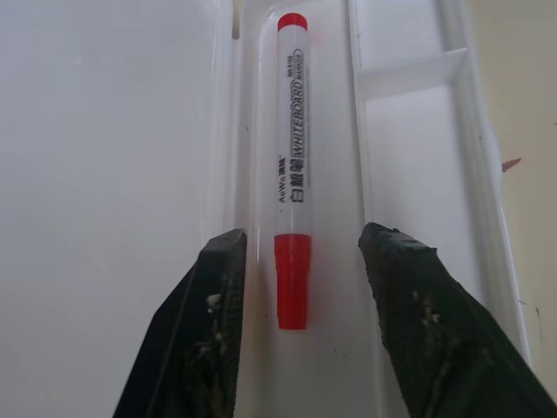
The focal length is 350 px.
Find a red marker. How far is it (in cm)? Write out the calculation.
Pixel: (292, 239)
Edge pixels: (277, 171), (309, 171)
Size in pixels = 309 - 277 = 32 px
True size ≈ 1.1 cm
Depth = focal length · true size / size in pixels = 350 · 1.1 / 32 = 12.0 cm
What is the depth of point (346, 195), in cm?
12.0
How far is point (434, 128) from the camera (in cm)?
11.7
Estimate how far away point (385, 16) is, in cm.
13.2
